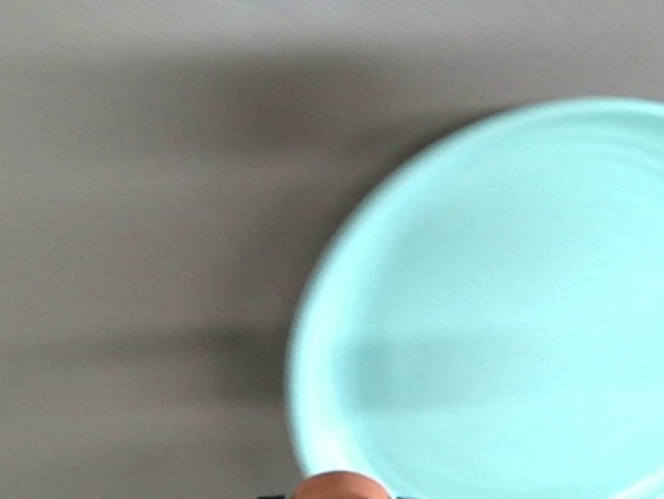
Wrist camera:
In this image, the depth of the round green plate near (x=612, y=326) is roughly 24.8 cm.
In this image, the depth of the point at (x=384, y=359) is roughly 24.8 cm.
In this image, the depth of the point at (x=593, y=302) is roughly 24.4 cm.
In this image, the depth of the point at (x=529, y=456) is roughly 26.4 cm.
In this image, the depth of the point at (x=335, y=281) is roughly 22.2 cm.
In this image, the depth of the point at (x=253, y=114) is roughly 22.6 cm.
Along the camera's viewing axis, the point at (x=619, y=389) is 25.6 cm out.
